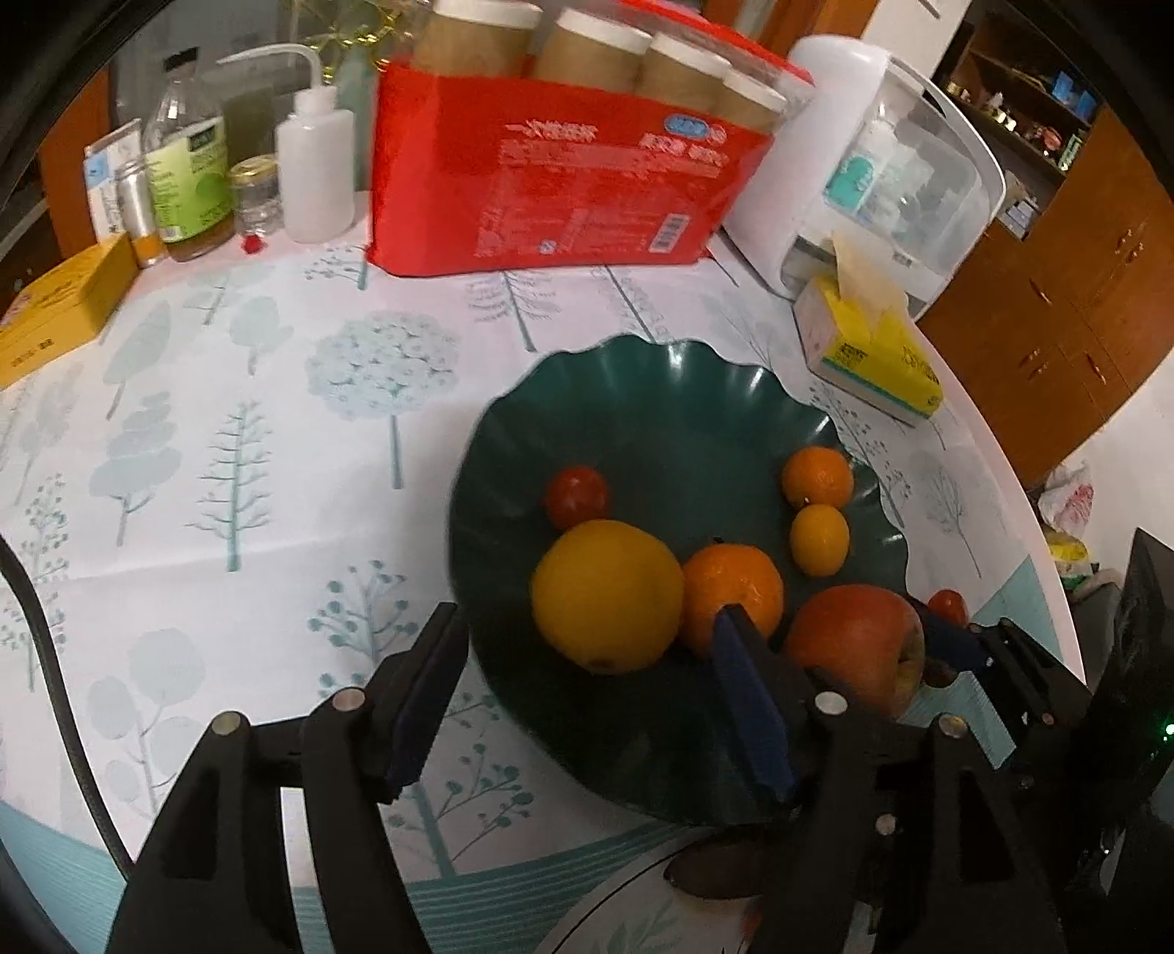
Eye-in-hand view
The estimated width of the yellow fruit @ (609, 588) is 50 mm.
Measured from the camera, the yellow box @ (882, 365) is 292 mm away.
